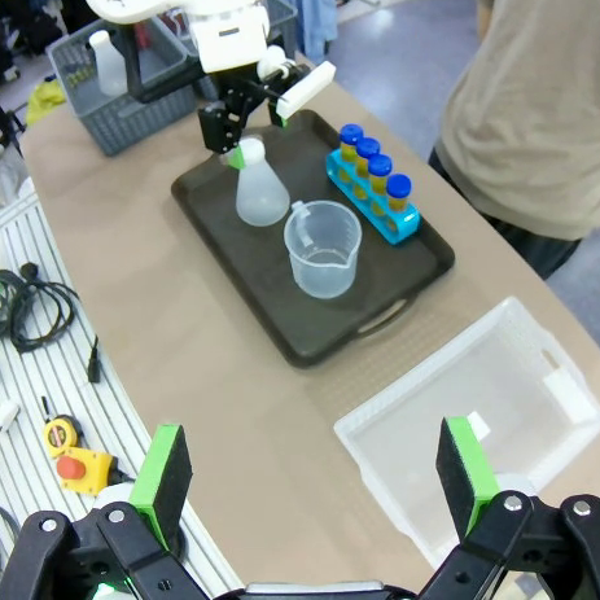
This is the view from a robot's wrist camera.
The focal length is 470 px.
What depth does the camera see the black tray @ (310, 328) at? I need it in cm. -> 65.0 cm.
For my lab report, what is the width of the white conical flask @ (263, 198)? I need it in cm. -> 6.2 cm.
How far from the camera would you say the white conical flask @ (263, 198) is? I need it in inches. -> 26.3 in.
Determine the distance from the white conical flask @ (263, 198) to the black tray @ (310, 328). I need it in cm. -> 19.8 cm.
